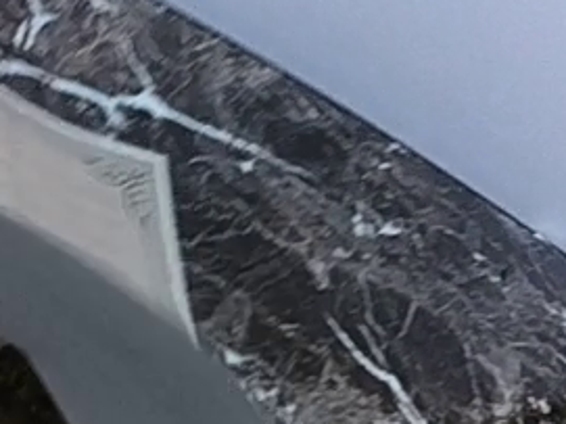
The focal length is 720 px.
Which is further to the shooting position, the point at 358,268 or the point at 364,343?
the point at 358,268

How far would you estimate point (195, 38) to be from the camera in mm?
397

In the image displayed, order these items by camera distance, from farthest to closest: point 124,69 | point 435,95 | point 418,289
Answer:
point 435,95 > point 418,289 > point 124,69

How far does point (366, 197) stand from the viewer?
1.384ft

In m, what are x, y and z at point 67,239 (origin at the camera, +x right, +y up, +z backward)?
(-0.079, -0.009, -0.257)

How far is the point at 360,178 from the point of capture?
428mm

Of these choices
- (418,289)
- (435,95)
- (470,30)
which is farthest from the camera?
(435,95)

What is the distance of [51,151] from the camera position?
0.279m

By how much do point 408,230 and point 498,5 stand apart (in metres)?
0.159

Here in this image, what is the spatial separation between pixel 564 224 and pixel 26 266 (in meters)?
0.511

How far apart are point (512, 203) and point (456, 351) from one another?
0.228 meters

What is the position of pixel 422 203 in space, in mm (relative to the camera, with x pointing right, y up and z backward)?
(92, 6, -465)

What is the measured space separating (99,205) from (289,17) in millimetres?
213

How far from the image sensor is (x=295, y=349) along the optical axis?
312 mm

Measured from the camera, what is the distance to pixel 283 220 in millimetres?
357

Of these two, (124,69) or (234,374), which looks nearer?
(234,374)

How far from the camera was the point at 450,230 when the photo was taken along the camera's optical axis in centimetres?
47.1

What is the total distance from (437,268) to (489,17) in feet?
0.553

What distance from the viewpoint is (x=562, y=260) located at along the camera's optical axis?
59.2 cm

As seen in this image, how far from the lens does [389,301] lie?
380 millimetres

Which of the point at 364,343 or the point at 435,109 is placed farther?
the point at 435,109

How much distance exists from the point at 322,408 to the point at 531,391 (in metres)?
0.198

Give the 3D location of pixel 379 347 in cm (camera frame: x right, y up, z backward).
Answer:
(4.8, -6.7, -35.1)
